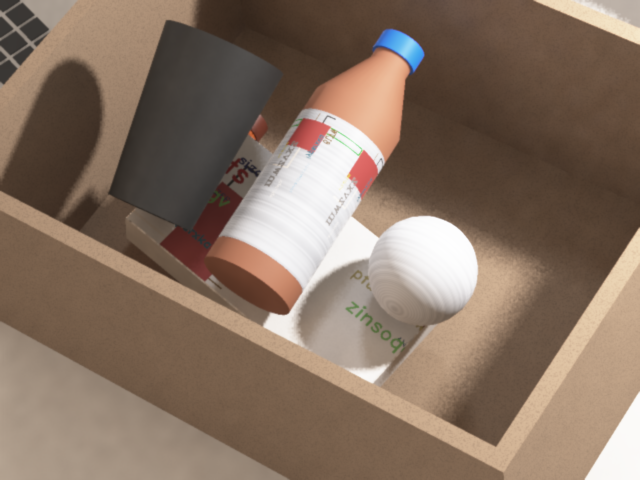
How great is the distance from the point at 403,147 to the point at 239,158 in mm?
154

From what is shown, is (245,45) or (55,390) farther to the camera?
(245,45)

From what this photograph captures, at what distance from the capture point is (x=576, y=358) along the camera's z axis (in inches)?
42.60

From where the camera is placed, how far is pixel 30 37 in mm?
1453

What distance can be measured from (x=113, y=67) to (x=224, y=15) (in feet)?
0.435

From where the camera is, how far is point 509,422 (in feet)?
4.108

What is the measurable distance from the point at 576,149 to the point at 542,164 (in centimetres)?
4.0

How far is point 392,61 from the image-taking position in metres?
1.238

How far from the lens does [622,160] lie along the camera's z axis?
51.30 inches

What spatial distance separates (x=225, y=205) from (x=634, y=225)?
0.914ft

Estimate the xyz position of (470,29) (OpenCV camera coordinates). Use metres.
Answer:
(0.098, -0.137, 1.287)

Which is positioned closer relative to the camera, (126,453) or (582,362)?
(582,362)

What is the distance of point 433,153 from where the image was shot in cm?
137.2

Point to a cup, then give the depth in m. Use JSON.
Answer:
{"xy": [190, 122], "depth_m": 1.189}

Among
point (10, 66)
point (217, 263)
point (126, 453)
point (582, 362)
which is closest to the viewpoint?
point (582, 362)

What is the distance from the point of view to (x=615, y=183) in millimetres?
1329

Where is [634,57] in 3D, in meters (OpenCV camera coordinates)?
(0.192, -0.111, 1.209)

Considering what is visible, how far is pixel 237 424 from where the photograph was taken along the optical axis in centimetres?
122.6
